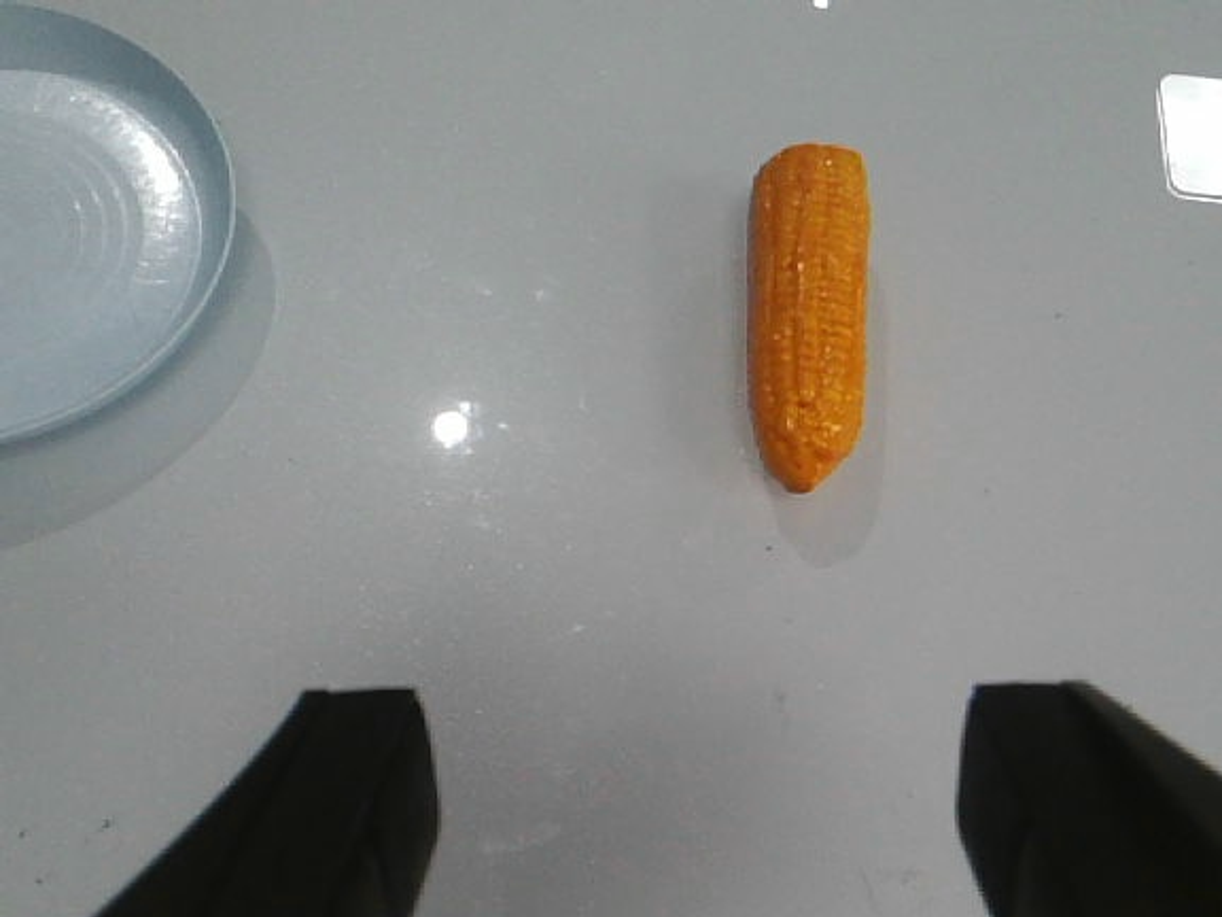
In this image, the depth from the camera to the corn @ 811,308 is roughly 0.35 m.
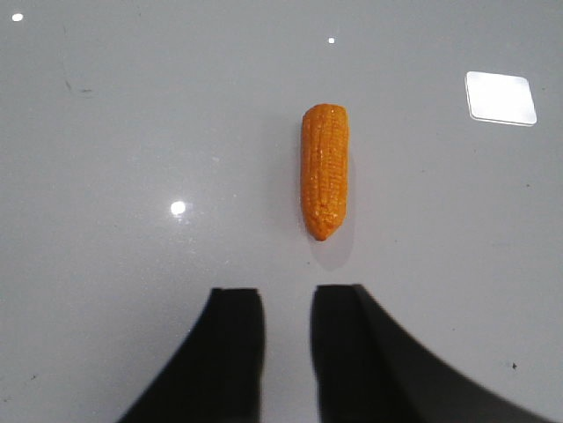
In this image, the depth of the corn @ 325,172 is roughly 0.36 m.
